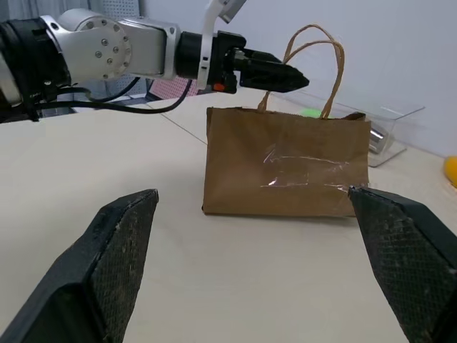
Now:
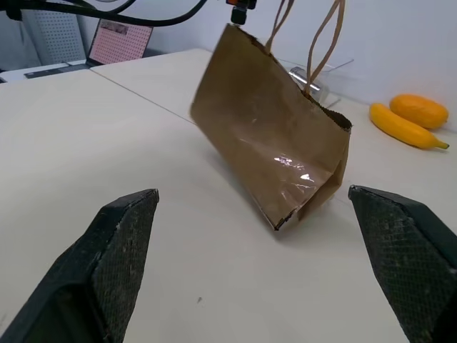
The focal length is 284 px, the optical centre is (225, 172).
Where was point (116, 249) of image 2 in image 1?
on the gripper
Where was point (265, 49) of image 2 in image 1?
moved
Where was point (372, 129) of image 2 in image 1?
[449, 188]
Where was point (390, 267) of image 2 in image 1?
on the gripper
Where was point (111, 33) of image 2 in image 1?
hidden
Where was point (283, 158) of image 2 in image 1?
moved
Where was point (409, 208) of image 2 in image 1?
on the gripper
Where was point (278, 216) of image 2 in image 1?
moved
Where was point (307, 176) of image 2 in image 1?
hidden
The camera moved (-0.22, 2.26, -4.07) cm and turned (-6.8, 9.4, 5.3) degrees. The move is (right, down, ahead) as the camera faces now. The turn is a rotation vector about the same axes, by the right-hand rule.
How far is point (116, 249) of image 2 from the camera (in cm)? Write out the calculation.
In image 1: it moves with the camera, so can't triangulate
Depth by eye ~ 6.7 cm
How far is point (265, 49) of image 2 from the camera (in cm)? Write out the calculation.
In image 1: it moved, so can't triangulate
Depth by eye ~ 29.4 cm
